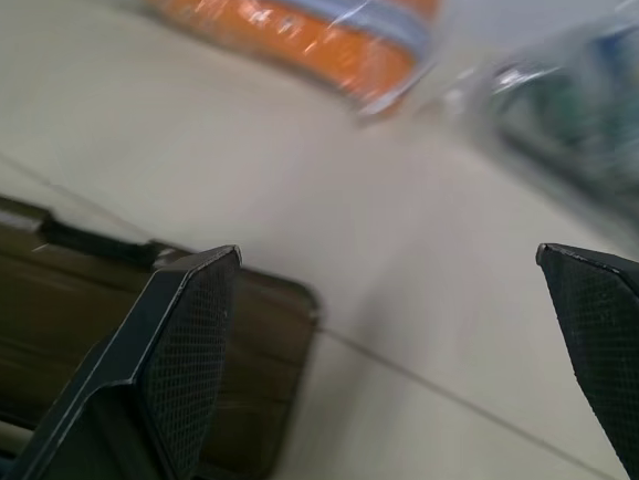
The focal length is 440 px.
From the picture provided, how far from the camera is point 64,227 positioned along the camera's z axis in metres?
0.22

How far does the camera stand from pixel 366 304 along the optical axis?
214 mm

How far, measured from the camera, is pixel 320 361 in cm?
19.1

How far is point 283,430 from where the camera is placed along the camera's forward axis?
0.546ft

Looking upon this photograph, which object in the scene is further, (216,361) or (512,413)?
(512,413)

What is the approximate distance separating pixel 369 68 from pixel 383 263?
0.16 metres

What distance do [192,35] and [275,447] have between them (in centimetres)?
32.9

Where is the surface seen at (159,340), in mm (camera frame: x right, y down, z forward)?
(-22, 14, 62)

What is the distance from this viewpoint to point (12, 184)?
23.4 cm

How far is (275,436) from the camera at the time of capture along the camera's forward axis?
16.4 centimetres

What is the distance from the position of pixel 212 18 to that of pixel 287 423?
0.28 m

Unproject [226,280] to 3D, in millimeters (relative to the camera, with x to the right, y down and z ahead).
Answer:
(-19, 8, 90)

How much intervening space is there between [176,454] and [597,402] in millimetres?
72

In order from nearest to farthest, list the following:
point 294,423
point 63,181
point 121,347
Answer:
point 121,347
point 294,423
point 63,181

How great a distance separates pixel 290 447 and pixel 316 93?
0.26 metres

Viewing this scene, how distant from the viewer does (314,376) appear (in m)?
0.18

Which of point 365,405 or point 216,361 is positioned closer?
point 216,361

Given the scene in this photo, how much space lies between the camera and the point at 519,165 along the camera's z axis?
287mm

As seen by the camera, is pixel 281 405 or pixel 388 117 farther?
pixel 388 117

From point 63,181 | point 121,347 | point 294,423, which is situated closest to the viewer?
point 121,347

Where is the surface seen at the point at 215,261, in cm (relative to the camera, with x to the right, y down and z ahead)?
(-2.0, 0.4, 8.5)

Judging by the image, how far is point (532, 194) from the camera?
28.8cm
